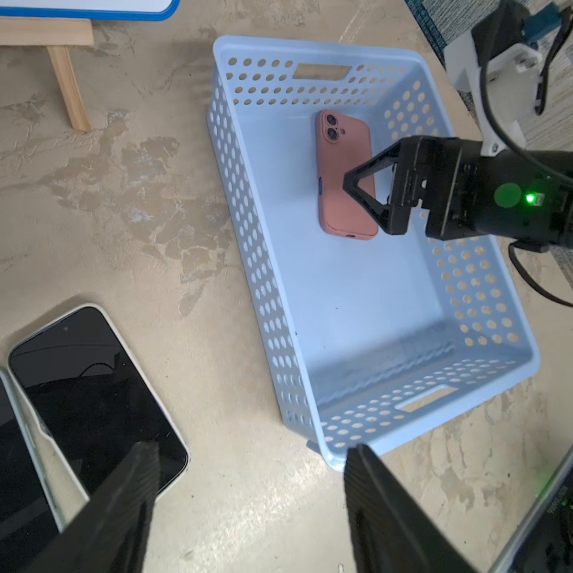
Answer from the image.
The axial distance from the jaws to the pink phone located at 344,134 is 35.0cm.
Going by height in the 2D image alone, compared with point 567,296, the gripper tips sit lower.
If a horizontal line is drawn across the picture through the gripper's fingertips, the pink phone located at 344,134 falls above it.
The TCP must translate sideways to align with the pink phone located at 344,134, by 10.5cm to the right.
